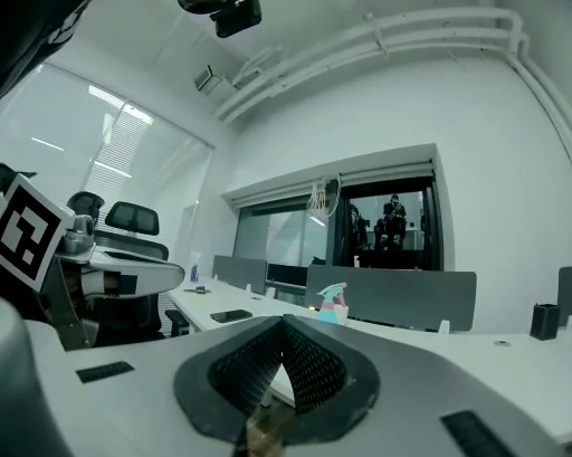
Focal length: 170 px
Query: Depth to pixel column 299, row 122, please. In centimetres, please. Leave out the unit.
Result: 156
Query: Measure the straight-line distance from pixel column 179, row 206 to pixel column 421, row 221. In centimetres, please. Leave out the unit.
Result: 236
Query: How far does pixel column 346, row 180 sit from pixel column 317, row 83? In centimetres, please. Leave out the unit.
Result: 134
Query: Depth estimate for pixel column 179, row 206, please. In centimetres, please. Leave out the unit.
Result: 167
